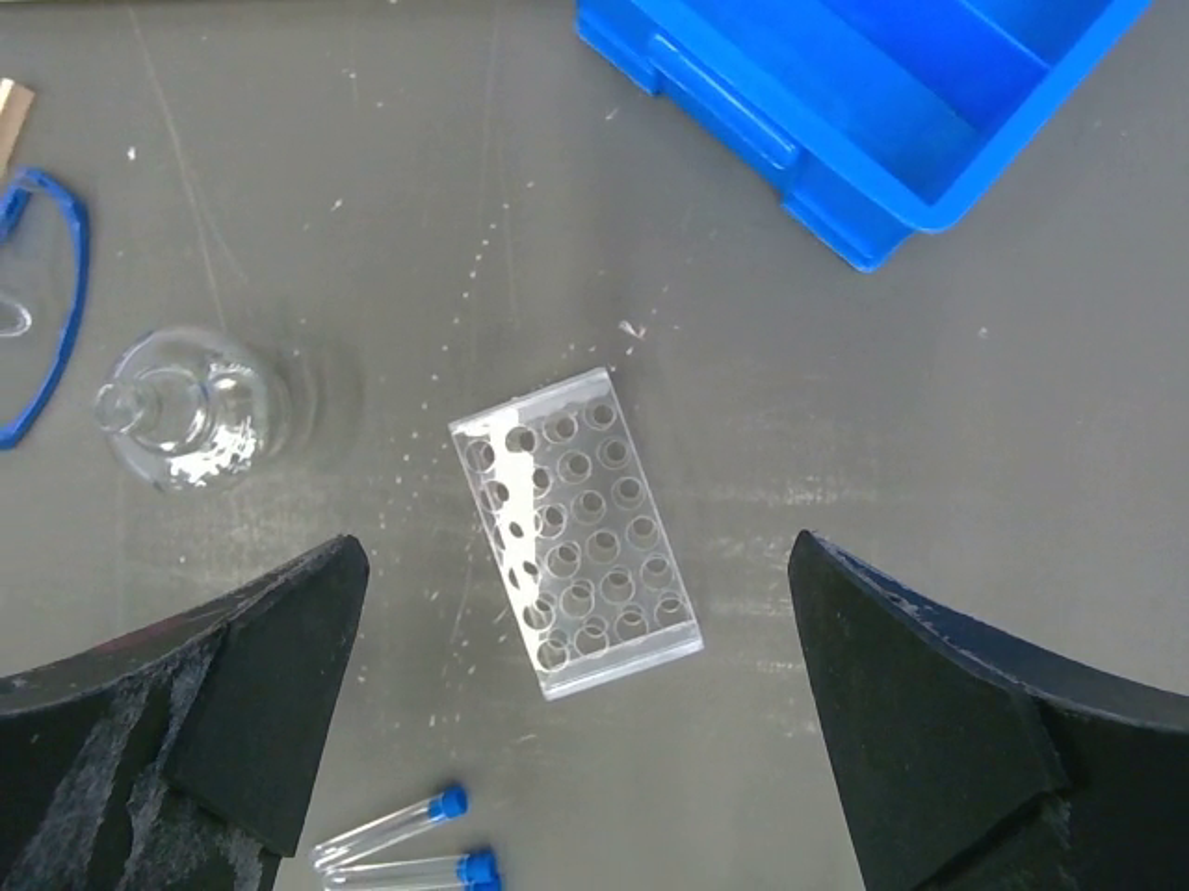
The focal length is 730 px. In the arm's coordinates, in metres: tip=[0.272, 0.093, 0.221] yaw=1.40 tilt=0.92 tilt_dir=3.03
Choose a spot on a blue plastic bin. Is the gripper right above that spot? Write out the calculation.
Blue plastic bin: at (881, 110)
Where the gripper would land: (615, 513)
Gap right in the picture ~ 0.125 m
Gap up in the picture ~ 0.192 m
Picture right, in the arm's axes = (cos(yaw), sin(yaw)) = (cos(1.40), sin(1.40)) = (0.170, 0.985)
Picture up, in the arm's axes = (-sin(yaw), cos(yaw)) = (-0.985, 0.170)
Move = gap right * picture right + gap up * picture up = 0.125 * (0.170, 0.985) + 0.192 * (-0.985, 0.170) = (-0.168, 0.156) m
Target = tip + move = (0.272, 0.093) + (-0.168, 0.156) = (0.104, 0.249) m
Distance to move = sqrt((-0.168)**2 + 0.156**2) = 0.229 m
Lined up (within 0.02 m)? 0.229 >= 0.02, so no
